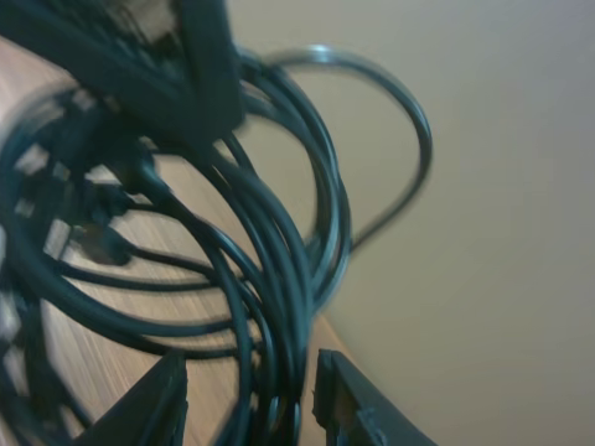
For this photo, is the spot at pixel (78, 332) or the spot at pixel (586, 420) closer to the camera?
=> spot at pixel (78, 332)
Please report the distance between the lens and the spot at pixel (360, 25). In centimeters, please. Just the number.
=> 63.2
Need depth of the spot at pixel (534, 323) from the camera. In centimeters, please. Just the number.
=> 55.4
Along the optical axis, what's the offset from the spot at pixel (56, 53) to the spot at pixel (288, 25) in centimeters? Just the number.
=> 61.4
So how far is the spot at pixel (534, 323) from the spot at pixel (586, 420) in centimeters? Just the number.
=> 12.5
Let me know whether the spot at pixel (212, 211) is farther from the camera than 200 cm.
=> No.
